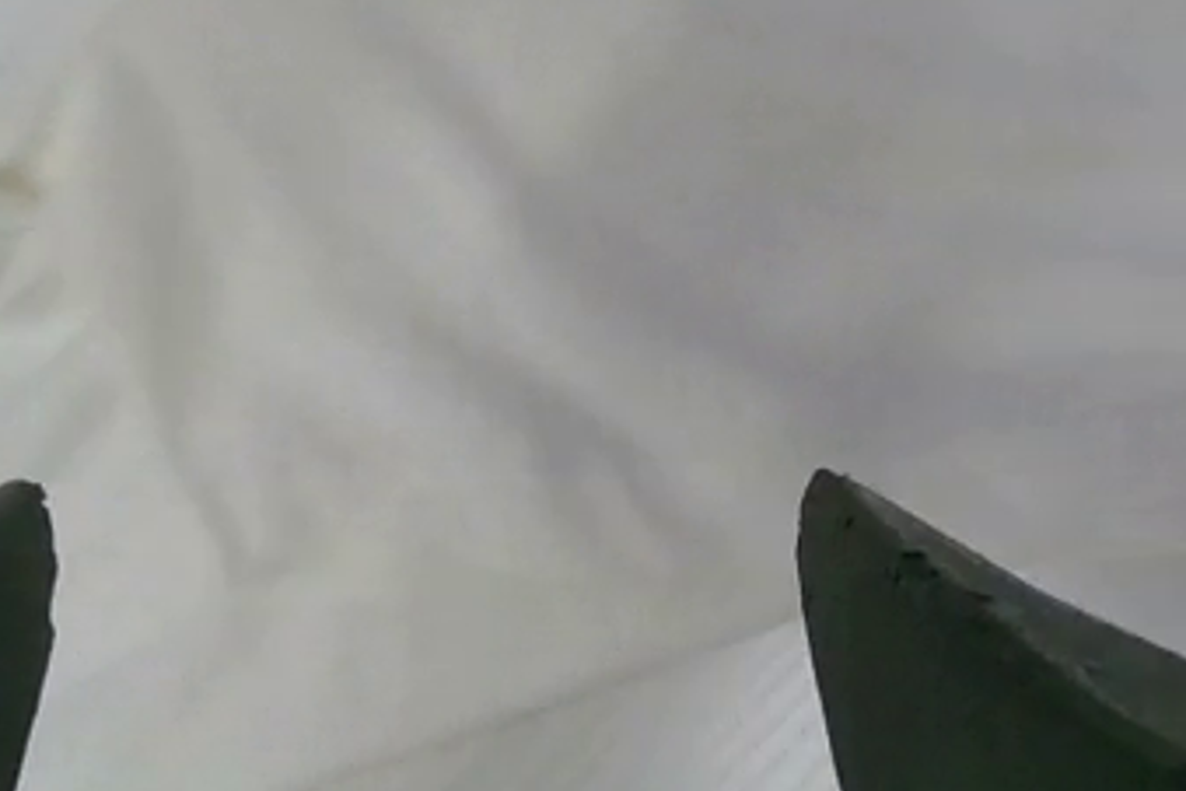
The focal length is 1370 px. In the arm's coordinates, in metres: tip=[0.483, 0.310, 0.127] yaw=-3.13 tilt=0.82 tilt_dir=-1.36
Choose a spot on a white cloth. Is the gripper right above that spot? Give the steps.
White cloth: at (502, 106)
Where the gripper would land: (543, 399)
Error right in the image: about -0.008 m
Error up in the image: about 0.052 m
Image right, in the arm's axes = (cos(yaw), sin(yaw)) = (cos(-3.13), sin(-3.13)) = (-1.000, -0.012)
Image up, in the arm's axes = (-sin(yaw), cos(yaw)) = (0.012, -1.000)
Move = error right * image right + error up * image up = -0.008 * (-1.000, -0.012) + 0.052 * (0.012, -1.000) = (0.009, -0.052) m
Target = tip + move = (0.483, 0.310) + (0.009, -0.052) = (0.492, 0.258) m
Length of the move = sqrt(0.009^2 + (-0.052)^2) = 0.053 m
Lined up (within 0.02 m)? 0.053 >= 0.02, so no
